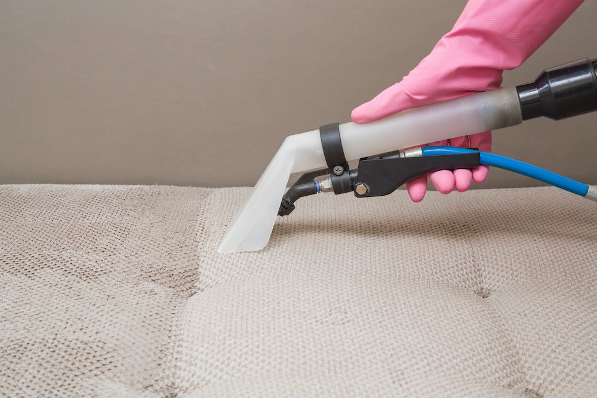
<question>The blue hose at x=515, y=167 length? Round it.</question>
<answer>roughly 7in</answer>
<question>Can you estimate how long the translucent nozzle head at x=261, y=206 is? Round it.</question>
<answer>roughly 5in</answer>
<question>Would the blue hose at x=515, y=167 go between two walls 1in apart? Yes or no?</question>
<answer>yes</answer>
